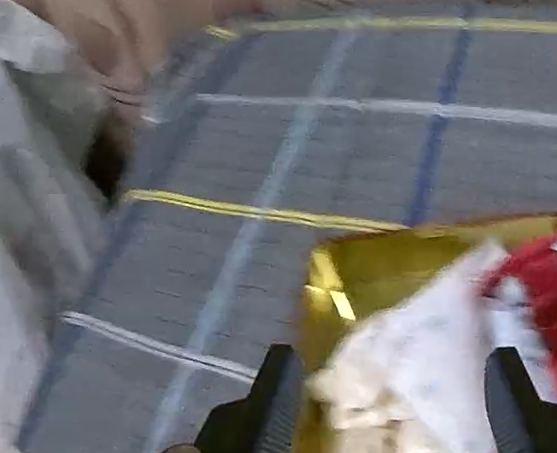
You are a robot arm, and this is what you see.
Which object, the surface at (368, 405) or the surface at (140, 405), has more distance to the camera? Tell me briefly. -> The surface at (140, 405) is further away.
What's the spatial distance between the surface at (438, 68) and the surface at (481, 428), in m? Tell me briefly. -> 0.290 metres
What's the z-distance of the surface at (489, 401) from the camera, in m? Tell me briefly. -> 0.109 metres or so.
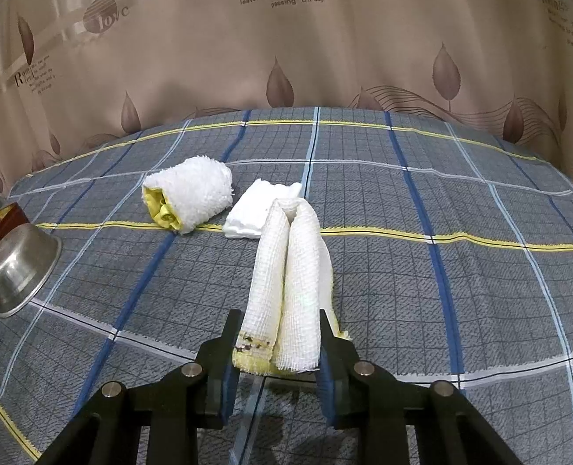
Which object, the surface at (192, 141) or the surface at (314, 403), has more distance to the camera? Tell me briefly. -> The surface at (192, 141) is further away.
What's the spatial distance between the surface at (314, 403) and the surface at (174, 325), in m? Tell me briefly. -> 0.095 metres
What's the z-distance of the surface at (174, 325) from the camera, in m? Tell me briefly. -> 0.148 metres or so.
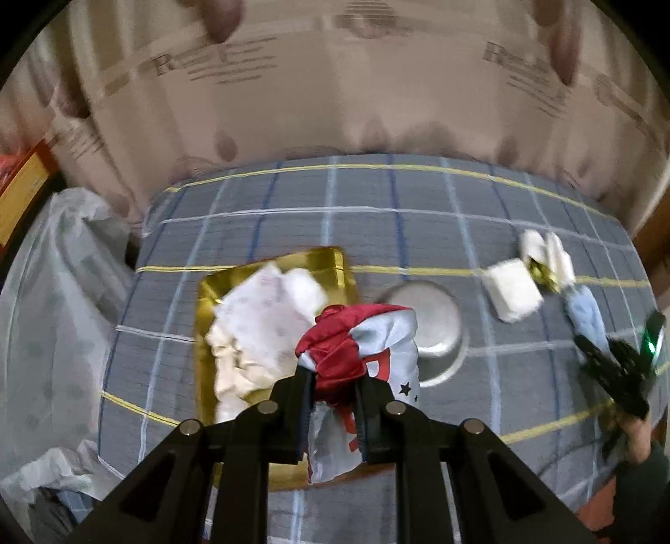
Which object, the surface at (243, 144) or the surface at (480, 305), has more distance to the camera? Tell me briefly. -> The surface at (243, 144) is further away.
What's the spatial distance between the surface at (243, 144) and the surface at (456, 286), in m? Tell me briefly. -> 0.445 metres
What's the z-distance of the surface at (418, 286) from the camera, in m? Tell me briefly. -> 0.258 metres or so.
